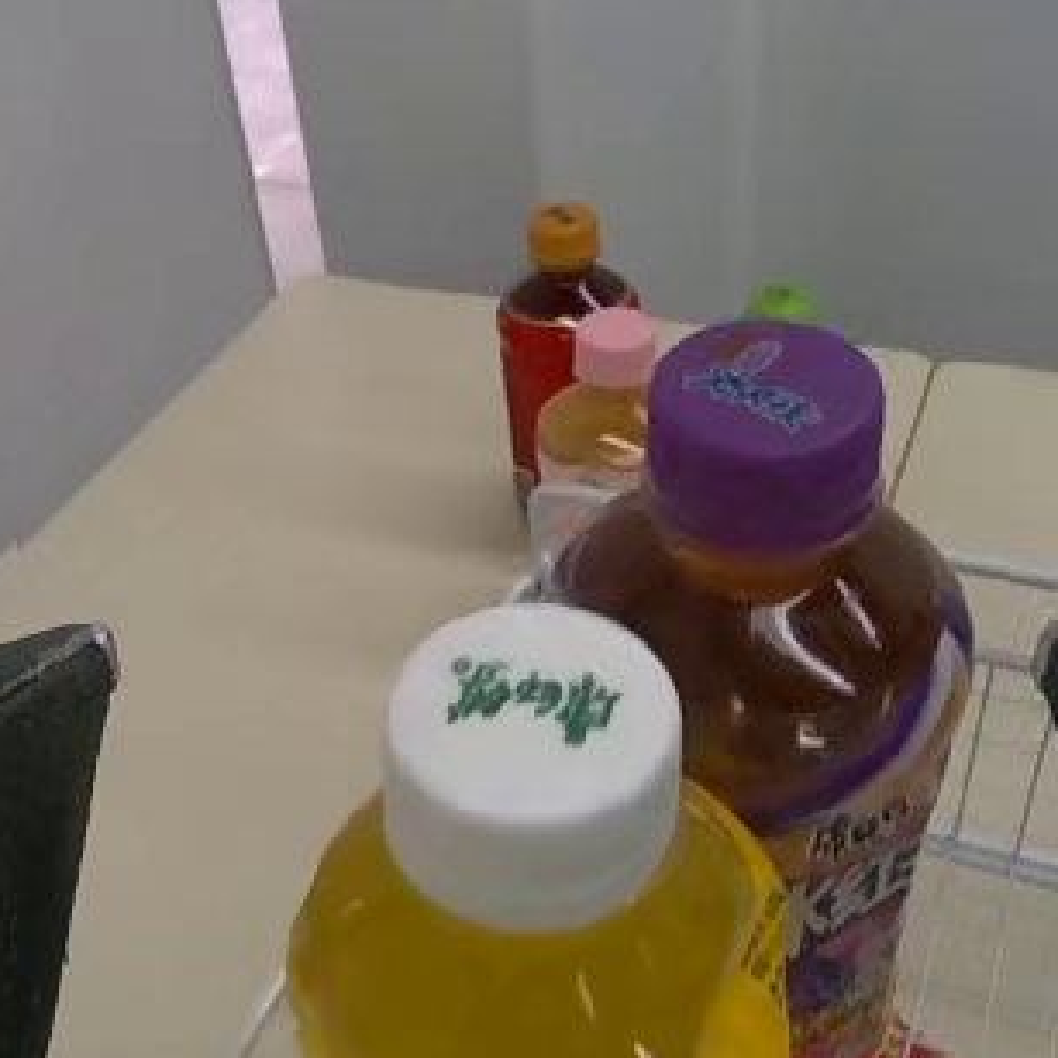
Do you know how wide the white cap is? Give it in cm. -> 2.8
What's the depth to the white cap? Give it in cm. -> 13.0
